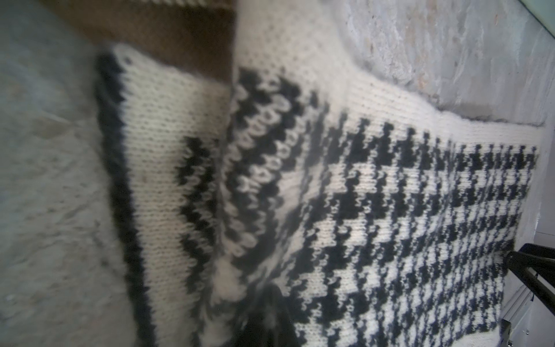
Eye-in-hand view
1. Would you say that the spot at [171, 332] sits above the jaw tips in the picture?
no
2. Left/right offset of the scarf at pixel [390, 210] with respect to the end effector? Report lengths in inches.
right by 2.9 inches
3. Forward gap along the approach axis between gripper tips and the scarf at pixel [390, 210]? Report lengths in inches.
1.5 inches
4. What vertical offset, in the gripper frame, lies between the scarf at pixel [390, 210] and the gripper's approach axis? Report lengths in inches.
up by 0.6 inches
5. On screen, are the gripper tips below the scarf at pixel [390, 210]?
yes
